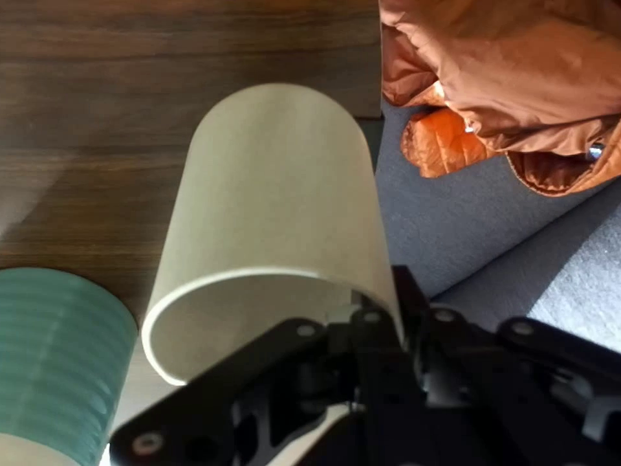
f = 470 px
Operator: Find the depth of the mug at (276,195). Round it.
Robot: 15 centimeters
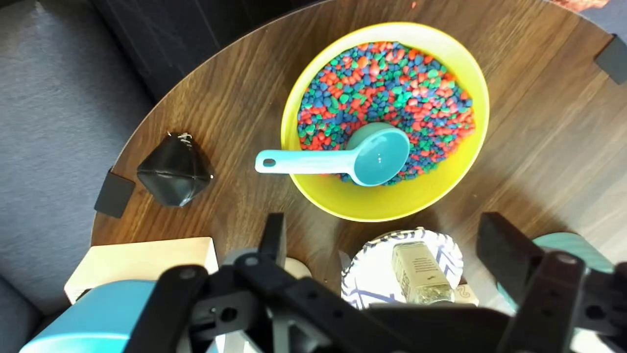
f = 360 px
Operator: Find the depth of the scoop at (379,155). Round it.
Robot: 33 centimeters
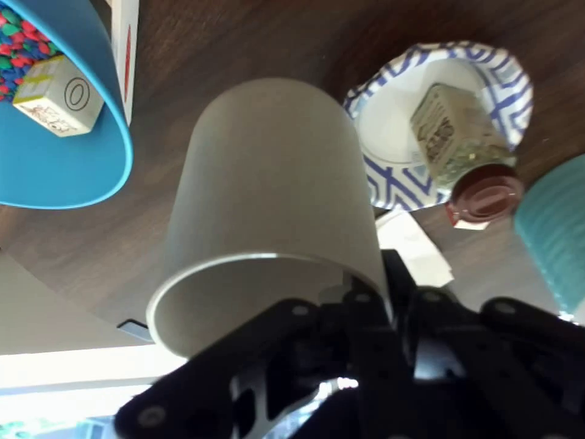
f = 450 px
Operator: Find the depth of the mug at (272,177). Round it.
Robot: 15 centimeters
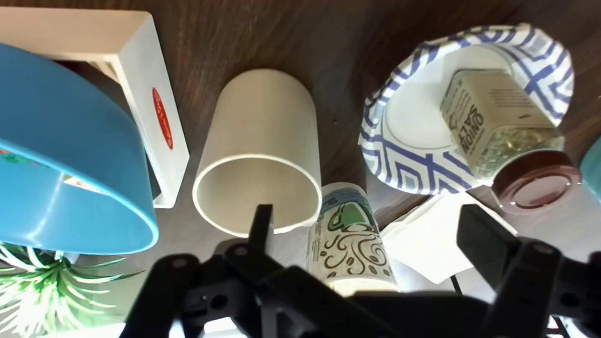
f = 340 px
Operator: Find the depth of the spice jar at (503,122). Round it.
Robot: 21 centimeters
